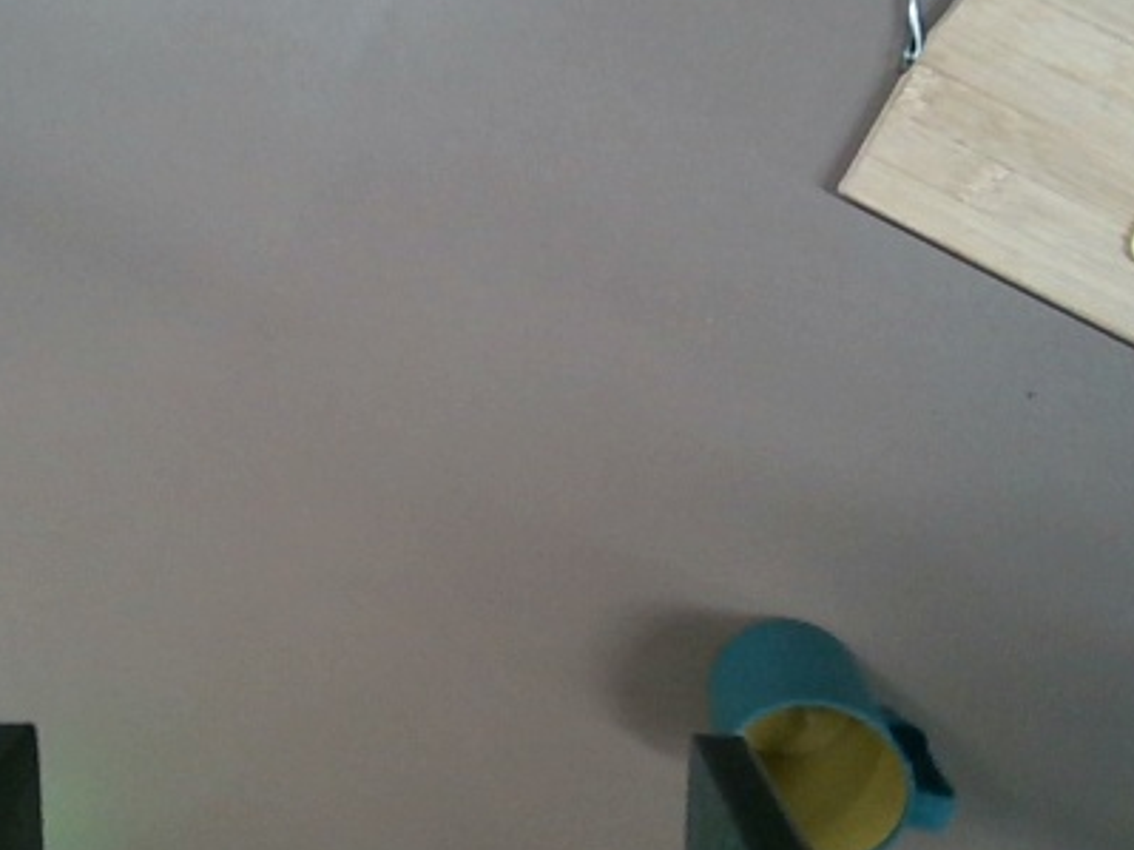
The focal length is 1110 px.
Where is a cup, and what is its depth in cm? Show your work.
Pixel: (854, 768)
Endpoints: (739, 633), (900, 832)
Size in the image = sqrt((900 - 739)**2 + (832 - 633)**2) = 256 px
True size ~ 11.4 cm
Distance from the camera = focal length * true size / size in the image = 1110 * 11.4 / 256 = 49.4 cm
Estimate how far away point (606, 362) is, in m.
0.55
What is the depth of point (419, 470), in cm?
58.0
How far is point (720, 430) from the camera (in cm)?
54.8
